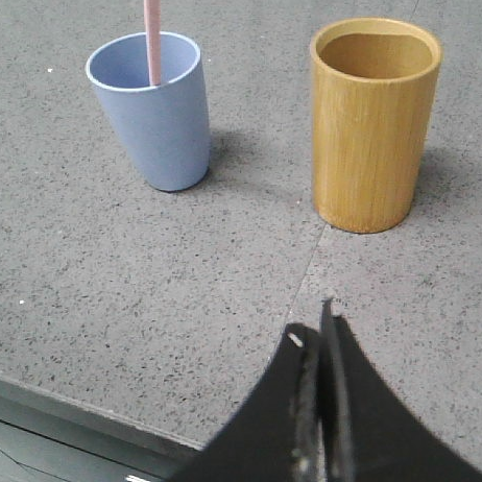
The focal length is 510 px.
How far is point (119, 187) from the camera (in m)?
0.429
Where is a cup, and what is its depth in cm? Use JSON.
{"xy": [154, 112], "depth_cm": 35.2}
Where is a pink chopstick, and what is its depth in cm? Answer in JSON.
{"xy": [151, 28], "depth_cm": 29.5}
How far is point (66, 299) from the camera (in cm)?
35.4
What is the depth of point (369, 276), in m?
0.362
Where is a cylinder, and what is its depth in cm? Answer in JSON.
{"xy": [375, 123], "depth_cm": 31.5}
